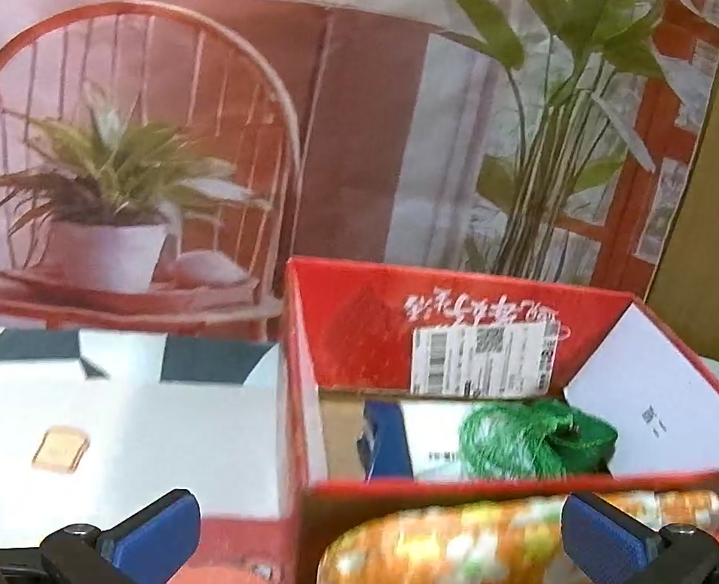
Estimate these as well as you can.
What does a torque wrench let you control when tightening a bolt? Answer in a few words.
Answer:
How much torque is applied
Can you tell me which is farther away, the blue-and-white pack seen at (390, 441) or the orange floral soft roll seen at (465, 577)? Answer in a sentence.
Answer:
It's the blue-and-white pack.
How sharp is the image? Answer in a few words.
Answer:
Somewhat soft and grainy
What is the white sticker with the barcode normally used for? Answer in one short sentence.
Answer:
It is used to identify or track an item when it is scanned.
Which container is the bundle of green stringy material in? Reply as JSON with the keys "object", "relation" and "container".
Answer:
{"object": "bundle of green stringy material", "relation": "in", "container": "red box"}
